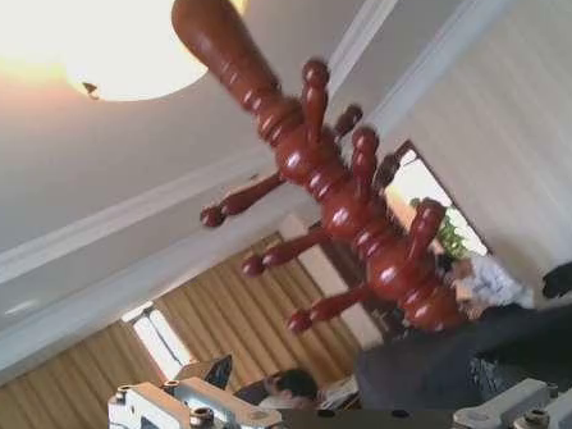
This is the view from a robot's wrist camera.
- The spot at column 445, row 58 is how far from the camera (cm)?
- About 384.3 cm.
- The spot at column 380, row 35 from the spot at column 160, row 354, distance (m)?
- About 3.226 m.
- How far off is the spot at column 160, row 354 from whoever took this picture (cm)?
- About 452.4 cm.
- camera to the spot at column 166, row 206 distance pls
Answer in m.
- About 3.482 m.
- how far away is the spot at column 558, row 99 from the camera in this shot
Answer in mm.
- About 3310 mm.
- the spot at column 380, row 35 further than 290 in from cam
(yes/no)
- No.
